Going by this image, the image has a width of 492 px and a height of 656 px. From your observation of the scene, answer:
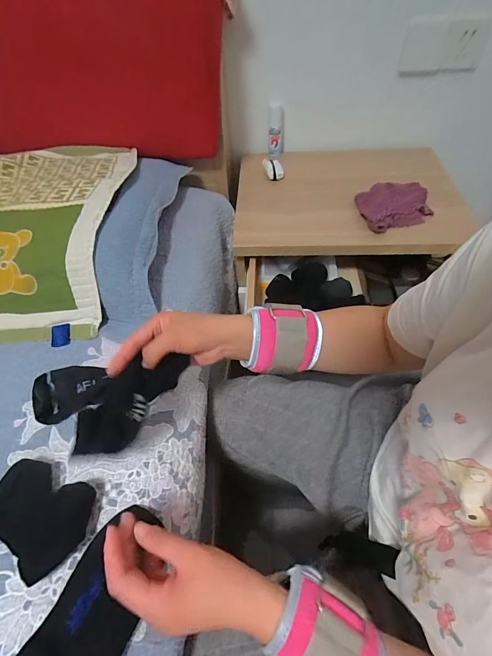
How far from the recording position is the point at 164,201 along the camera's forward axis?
661 millimetres

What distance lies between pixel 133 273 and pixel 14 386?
0.229 m

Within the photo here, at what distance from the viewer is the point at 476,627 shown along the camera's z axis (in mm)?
208

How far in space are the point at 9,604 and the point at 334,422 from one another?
0.418 meters

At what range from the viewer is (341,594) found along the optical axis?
29.6cm

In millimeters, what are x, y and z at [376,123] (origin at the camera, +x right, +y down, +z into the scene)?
(331, -518, 879)

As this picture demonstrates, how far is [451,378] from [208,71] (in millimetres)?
889

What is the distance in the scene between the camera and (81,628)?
0.314 metres

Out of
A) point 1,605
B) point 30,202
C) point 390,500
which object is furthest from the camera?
point 30,202

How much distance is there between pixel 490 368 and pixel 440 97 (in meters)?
0.906

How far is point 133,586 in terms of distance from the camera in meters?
0.264

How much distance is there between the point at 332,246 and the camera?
0.687 meters

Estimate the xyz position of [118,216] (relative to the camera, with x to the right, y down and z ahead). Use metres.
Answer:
(-0.206, -0.180, 0.561)

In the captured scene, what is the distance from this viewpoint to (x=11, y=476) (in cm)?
39.3

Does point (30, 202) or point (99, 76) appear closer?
point (30, 202)

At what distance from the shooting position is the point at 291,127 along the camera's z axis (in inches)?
33.82

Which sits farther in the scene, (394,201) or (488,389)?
(394,201)

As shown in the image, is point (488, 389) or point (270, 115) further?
point (270, 115)

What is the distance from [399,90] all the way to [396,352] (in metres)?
0.704

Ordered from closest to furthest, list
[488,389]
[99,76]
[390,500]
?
[488,389], [390,500], [99,76]

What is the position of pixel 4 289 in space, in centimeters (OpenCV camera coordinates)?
(-36.0, -5.7, 51.6)

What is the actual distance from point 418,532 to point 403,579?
0.134ft

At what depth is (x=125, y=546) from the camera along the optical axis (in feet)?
0.949
